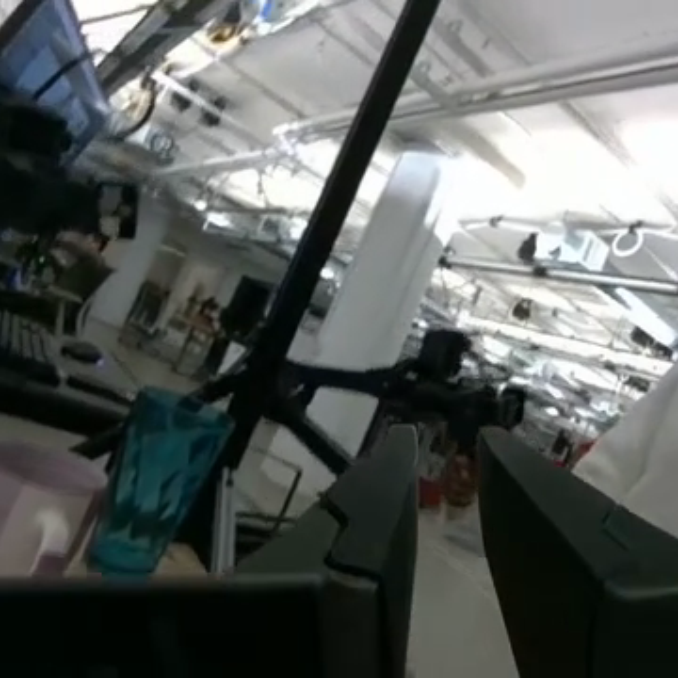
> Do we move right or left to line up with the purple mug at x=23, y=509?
left
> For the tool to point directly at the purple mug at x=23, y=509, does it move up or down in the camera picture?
down
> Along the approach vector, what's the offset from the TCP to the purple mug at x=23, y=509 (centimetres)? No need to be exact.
23 centimeters
